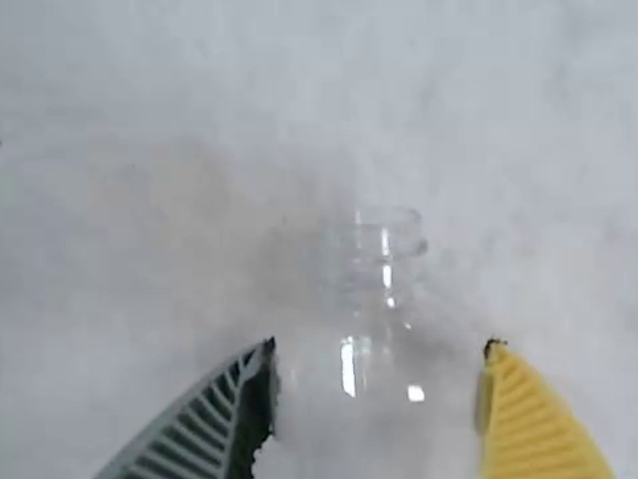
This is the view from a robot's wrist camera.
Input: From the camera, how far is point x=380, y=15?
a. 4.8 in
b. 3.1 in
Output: a
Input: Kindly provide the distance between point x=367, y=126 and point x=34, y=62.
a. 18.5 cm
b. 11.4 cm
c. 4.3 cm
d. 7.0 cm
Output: d
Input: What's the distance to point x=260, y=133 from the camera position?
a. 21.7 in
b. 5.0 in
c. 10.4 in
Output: b
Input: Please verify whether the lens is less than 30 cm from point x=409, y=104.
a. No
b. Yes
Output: b
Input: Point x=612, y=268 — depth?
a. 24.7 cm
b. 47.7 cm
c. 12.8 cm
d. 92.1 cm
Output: c
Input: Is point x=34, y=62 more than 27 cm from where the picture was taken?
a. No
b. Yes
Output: a
